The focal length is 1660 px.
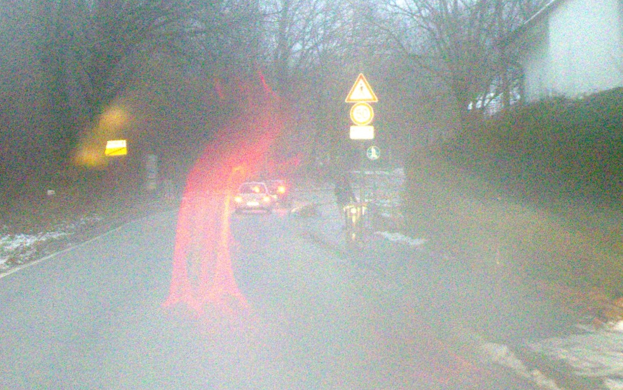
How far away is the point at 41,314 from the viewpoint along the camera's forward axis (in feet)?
61.1

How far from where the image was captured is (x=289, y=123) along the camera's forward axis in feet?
141

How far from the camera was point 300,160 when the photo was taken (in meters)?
43.2

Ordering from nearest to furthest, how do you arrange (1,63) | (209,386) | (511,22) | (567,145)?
(209,386), (567,145), (1,63), (511,22)

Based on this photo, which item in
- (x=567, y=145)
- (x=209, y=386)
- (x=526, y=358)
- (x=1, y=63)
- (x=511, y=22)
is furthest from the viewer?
(x=511, y=22)

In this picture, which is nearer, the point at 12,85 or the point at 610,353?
the point at 610,353

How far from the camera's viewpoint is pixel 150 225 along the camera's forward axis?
6766 centimetres

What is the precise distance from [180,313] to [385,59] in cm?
2451

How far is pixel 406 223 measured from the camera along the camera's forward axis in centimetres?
4318

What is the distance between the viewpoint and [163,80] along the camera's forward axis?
222 ft

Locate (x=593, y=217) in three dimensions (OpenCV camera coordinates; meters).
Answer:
(3.04, 0.24, 17.91)

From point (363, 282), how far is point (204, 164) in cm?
2544

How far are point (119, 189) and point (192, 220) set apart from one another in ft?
10.6

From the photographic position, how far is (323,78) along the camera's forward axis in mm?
43212

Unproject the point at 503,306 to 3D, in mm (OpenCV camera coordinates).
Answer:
(2071, 1195, 17941)

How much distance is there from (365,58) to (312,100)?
68.9 inches

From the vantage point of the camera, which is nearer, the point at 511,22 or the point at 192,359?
the point at 192,359

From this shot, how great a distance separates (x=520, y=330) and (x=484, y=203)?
1027 cm

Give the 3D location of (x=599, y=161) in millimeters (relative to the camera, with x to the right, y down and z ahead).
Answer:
(2995, -352, 17285)

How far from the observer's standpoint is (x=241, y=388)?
489 inches

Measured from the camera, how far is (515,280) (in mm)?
22633

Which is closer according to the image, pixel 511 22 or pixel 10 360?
pixel 10 360

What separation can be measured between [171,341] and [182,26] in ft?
170
